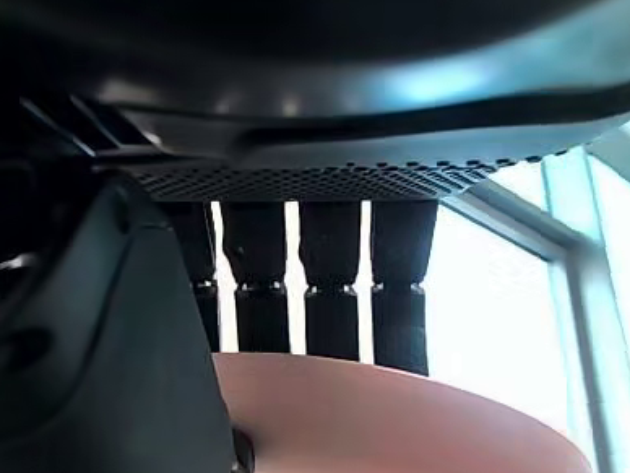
Question: Need depth of point (523, 138) from the camera. (in cm) Return JSON.
Answer: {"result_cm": 6.8}

Question: Is the camera more than 18 centimeters away from point (263, 455)? Return JSON.
Answer: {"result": false}

Question: What's the distance to point (395, 205) from the camera position (cm)? Return JSON.
Answer: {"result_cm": 12.3}

Question: the depth at point (203, 221) (cm)? Return JSON.
Answer: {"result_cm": 11.9}

Question: If you measured from the camera, would point (304, 438) or point (187, 335) be closer? Return JSON.
Answer: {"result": "point (187, 335)"}

